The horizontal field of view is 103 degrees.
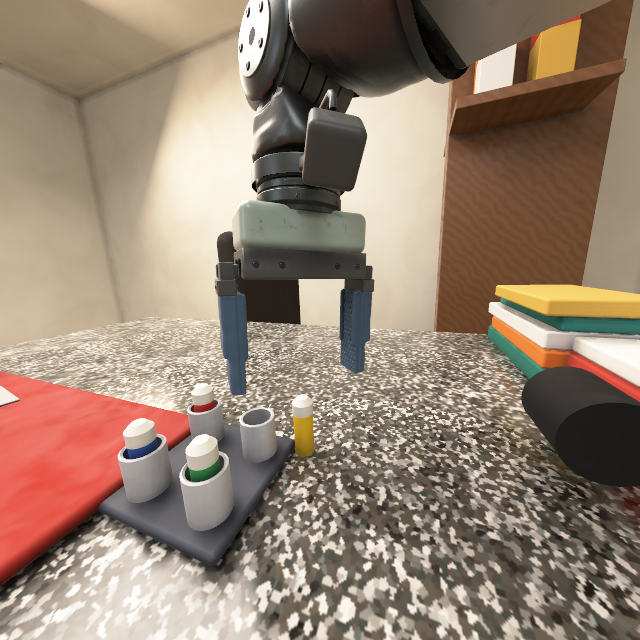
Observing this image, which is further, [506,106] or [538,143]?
[538,143]

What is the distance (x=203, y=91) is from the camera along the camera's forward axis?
76.91 inches

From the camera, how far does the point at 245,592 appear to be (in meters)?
0.135

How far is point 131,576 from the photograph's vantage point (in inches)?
5.66

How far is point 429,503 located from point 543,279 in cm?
146.4

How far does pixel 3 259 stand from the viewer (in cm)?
202.7

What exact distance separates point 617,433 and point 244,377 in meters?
0.246

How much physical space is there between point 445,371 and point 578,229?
4.254 ft

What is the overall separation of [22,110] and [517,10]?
3.628m

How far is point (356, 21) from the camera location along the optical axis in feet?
0.363

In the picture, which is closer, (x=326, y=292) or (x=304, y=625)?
(x=304, y=625)

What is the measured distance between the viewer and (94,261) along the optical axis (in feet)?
8.535

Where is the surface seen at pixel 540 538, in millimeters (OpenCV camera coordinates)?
(137, 136, 156)

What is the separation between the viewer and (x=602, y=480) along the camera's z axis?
16.6cm

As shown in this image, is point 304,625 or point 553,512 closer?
point 304,625

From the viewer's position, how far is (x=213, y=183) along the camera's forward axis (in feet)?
6.862

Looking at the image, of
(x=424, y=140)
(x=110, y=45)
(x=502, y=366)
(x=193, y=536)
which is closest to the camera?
(x=193, y=536)

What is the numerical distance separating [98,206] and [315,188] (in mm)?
3540

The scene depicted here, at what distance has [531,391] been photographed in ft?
0.692

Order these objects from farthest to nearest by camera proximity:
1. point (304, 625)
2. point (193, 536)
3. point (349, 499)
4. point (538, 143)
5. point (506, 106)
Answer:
point (538, 143) → point (506, 106) → point (349, 499) → point (193, 536) → point (304, 625)

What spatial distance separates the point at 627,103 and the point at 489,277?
3.388ft

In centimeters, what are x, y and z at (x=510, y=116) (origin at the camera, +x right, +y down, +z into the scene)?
(81.4, -86.9, 107.0)

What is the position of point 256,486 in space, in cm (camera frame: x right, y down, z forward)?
(-4.8, 12.7, 19.1)
